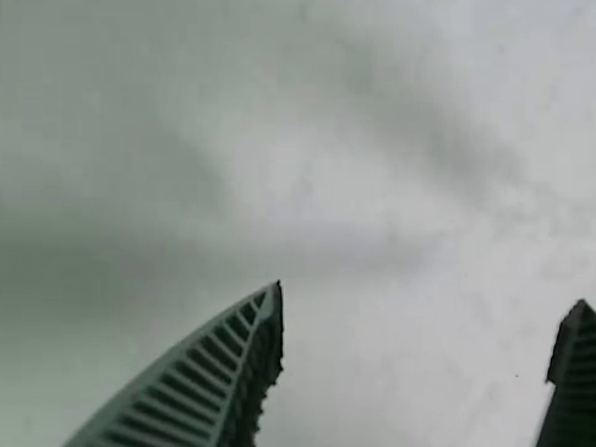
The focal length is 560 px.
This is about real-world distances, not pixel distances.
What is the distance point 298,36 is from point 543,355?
11.5 centimetres

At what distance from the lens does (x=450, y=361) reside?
0.161m

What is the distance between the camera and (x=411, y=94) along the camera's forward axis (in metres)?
0.113

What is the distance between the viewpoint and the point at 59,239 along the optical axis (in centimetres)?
14.3

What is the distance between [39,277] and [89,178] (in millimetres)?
36

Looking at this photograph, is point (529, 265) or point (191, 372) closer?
point (191, 372)

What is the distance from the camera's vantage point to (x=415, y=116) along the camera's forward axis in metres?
0.115

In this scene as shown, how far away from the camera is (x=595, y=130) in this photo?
117 mm

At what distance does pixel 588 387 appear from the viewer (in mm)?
93

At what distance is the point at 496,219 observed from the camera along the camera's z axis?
131 millimetres

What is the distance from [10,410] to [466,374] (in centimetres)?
14.1

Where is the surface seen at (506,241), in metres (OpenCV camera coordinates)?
(0.051, 0.004, 0.135)

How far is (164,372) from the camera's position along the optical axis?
96 mm

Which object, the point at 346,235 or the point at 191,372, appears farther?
the point at 346,235

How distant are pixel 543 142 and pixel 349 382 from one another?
0.087 m

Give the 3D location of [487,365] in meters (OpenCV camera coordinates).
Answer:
(0.055, 0.041, 0.163)

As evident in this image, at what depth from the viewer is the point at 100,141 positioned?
4.99 inches

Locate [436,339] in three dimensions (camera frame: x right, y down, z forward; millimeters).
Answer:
(38, 32, 154)

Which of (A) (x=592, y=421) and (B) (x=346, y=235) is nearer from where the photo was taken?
(A) (x=592, y=421)

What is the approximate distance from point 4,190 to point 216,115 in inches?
2.23

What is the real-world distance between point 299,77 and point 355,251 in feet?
0.146
